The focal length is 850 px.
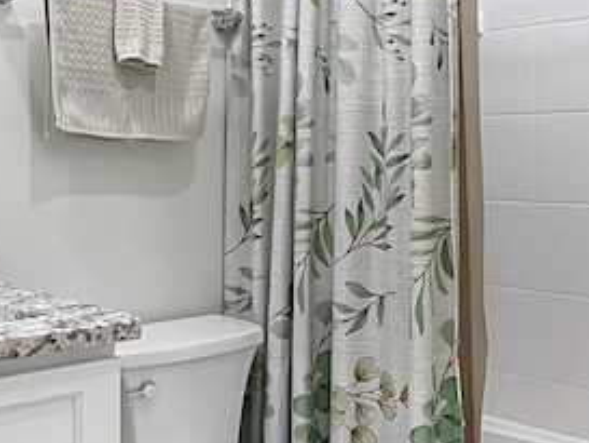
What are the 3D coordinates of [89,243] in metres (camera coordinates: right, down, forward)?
(-0.47, 0.05, 1.89)

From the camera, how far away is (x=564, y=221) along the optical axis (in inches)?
99.5

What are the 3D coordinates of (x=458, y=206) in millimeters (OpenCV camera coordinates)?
(313, -33, 1715)

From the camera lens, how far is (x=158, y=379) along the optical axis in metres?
1.71

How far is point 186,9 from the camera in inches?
76.4

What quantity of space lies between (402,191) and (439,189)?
11 centimetres

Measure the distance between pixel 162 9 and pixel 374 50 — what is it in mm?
481

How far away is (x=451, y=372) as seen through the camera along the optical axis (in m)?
1.74

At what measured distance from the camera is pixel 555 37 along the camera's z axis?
2.52 metres

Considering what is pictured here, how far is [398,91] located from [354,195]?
0.24 metres

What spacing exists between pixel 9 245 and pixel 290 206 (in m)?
0.65

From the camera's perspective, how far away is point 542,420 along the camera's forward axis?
2573 mm

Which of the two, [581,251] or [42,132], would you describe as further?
[581,251]

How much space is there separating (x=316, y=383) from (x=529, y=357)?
88 centimetres

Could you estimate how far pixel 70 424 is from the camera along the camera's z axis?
1.28 meters

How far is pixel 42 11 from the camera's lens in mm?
1756

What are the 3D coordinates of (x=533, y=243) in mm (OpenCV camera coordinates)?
(680, 55, 2587)

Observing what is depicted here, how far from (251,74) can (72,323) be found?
1006 mm

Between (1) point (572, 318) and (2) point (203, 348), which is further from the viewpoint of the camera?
(1) point (572, 318)

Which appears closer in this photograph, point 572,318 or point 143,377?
point 143,377

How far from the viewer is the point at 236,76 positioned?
2153 millimetres
